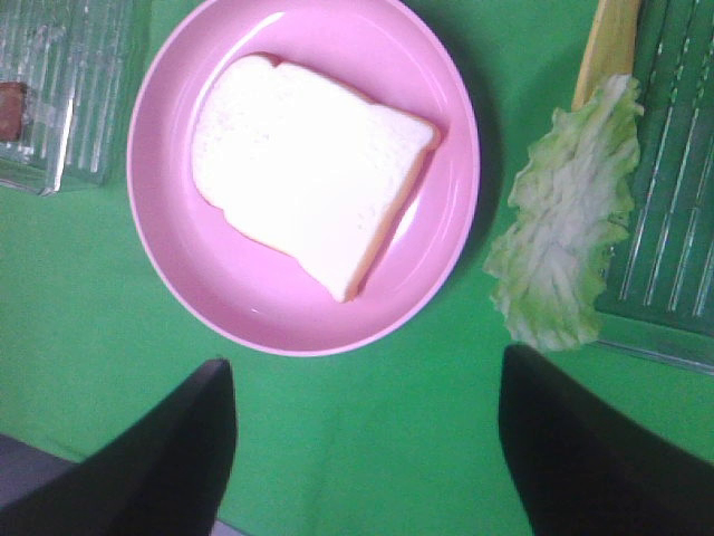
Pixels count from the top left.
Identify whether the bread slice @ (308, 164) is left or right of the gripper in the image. left
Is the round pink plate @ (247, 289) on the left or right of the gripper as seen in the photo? left
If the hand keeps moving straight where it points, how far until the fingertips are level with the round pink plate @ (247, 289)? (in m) 0.212 m
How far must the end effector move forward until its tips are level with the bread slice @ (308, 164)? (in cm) 20.0 cm
